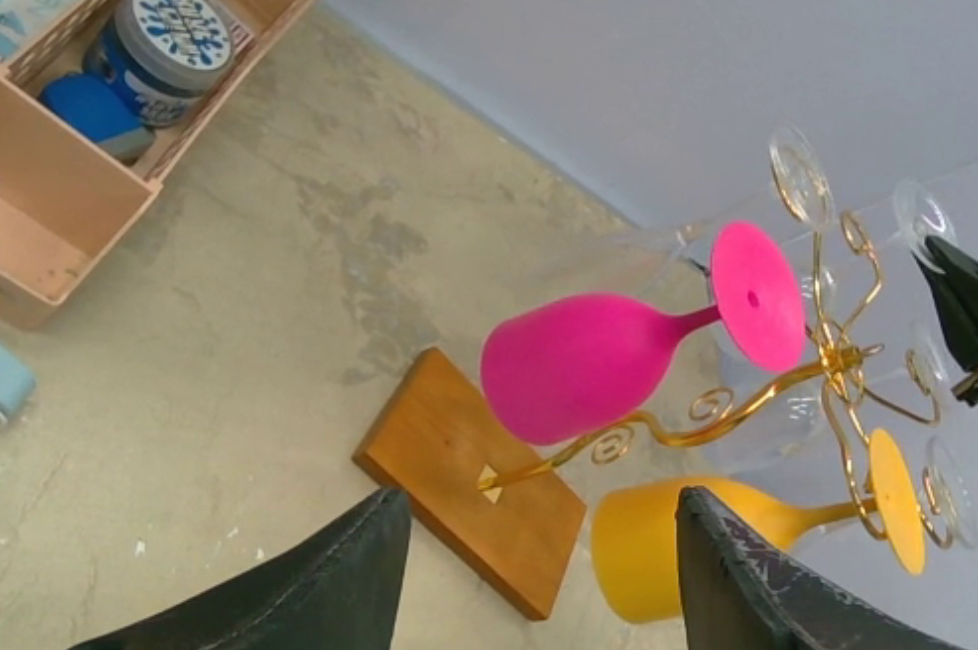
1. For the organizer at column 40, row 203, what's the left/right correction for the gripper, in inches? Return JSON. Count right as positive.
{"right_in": -11.5}
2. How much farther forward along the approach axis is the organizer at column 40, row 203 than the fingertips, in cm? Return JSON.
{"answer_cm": 27.4}
